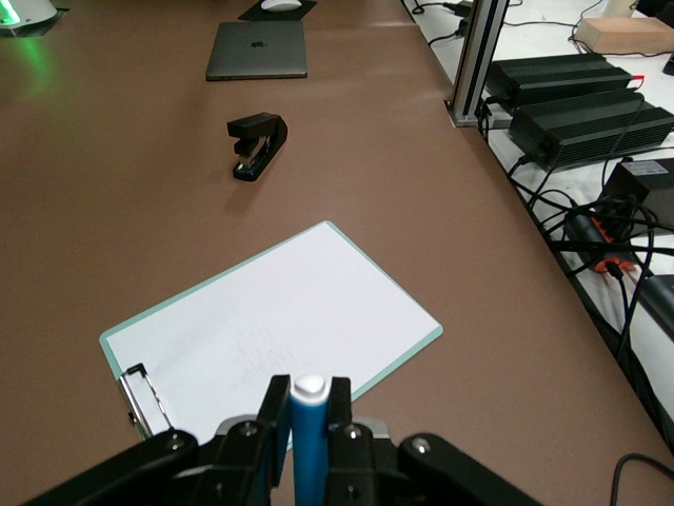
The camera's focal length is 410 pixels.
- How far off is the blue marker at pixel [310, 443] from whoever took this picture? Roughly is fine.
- Approx. 153 mm.
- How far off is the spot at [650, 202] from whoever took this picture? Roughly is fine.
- Approx. 516 mm.
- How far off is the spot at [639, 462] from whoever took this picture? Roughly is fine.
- Approx. 366 mm.
